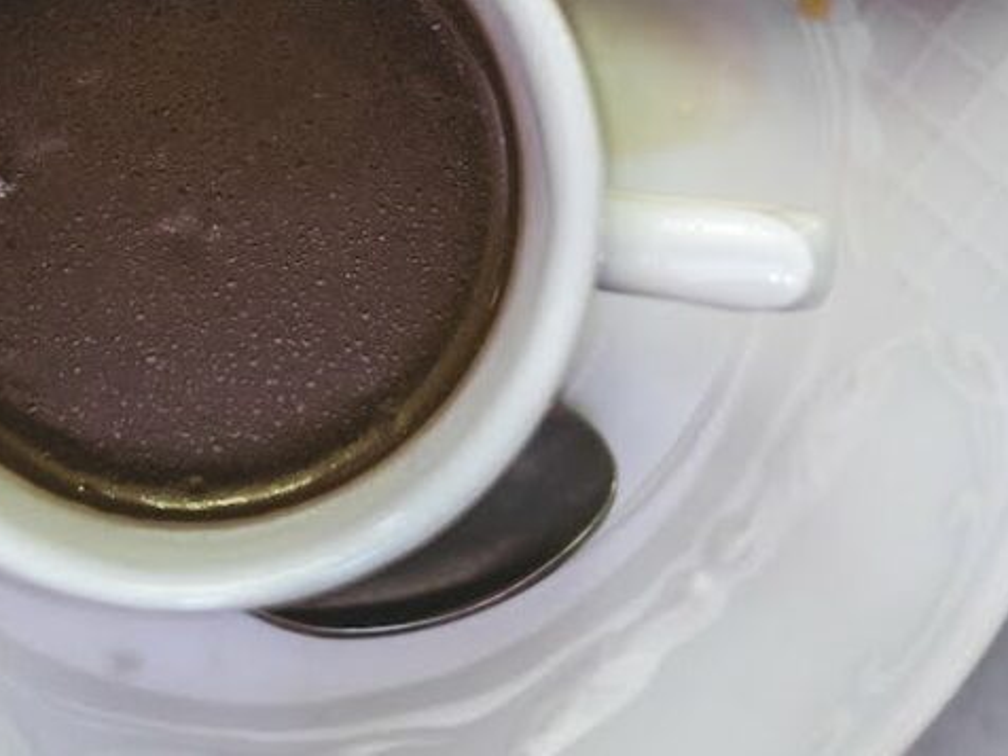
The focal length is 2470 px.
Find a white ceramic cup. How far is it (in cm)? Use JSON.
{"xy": [524, 320], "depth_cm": 23.6}
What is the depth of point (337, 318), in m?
0.251
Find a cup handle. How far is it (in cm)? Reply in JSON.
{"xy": [714, 250], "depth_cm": 22.4}
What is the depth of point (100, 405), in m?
0.250
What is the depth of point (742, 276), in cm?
22.3
